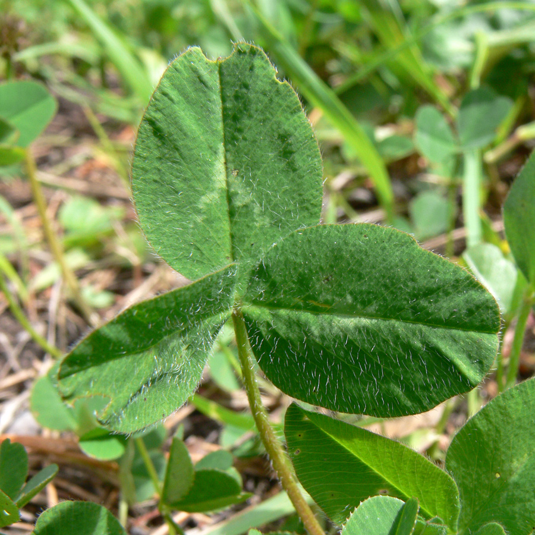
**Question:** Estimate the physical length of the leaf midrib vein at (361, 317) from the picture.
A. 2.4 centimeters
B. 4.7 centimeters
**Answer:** A

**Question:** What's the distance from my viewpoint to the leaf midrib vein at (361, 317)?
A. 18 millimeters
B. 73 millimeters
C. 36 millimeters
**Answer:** B

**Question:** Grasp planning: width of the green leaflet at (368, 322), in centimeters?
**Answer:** 1.7 centimeters

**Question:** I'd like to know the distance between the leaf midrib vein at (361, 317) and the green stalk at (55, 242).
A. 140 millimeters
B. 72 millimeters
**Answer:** B

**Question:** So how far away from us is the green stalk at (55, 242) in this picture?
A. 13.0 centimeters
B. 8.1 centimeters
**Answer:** A

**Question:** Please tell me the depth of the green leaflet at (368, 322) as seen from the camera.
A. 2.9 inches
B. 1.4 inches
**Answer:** A

